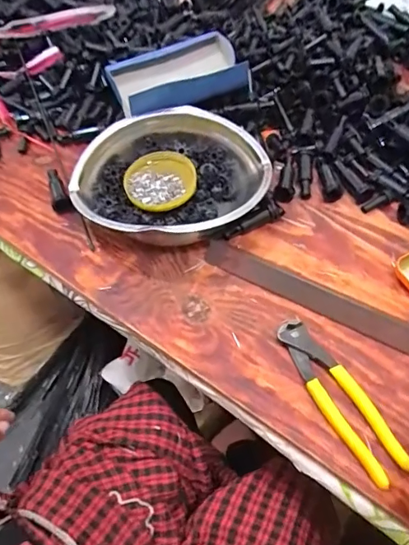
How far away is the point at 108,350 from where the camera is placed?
1153 millimetres

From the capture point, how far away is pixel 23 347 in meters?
1.179

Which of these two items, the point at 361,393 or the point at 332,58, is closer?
the point at 361,393

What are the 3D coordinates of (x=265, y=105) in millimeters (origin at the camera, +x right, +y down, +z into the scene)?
(81, -223, 642)

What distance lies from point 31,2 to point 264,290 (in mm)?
587

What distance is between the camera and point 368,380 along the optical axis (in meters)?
0.455

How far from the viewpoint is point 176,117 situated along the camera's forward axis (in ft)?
1.890

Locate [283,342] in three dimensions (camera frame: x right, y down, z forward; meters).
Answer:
(0.079, 0.070, 0.467)

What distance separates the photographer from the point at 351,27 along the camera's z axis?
0.732 meters

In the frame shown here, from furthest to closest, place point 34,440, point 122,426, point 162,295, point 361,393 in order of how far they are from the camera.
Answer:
point 34,440 > point 122,426 > point 162,295 > point 361,393

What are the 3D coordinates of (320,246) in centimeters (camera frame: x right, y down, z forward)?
(13.3, -2.9, 54.4)

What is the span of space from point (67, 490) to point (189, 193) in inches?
15.16

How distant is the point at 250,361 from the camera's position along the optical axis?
464 mm

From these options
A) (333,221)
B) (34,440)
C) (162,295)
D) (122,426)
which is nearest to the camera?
(162,295)

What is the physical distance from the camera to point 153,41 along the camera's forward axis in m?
0.691

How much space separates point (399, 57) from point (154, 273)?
54.5 cm

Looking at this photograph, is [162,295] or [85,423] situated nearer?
[162,295]

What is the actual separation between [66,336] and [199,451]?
64.8 cm

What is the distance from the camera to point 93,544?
1.682 ft

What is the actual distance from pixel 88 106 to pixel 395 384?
530 mm

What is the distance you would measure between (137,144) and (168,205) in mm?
102

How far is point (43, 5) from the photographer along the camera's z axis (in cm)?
72.5

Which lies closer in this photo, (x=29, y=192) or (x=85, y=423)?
(x=29, y=192)
